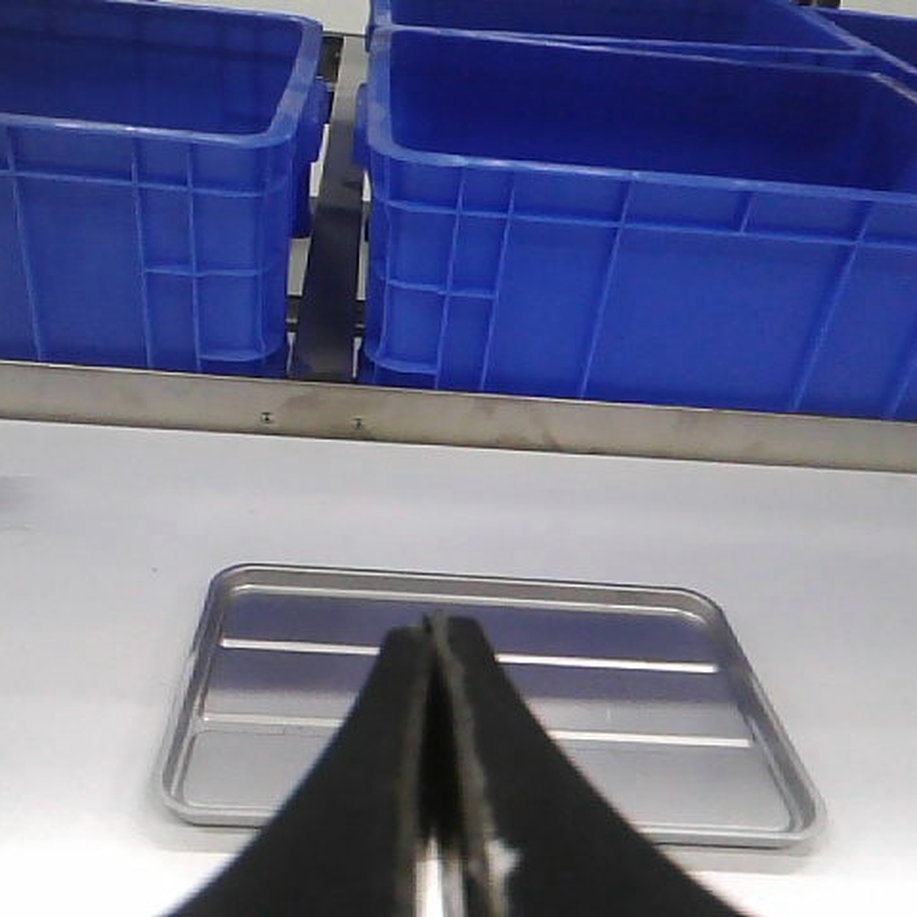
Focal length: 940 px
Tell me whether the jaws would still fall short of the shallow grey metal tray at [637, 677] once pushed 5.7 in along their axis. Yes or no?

Yes

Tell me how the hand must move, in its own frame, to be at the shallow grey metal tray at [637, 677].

3.6 in to the right / 6.7 in down / 9.8 in forward

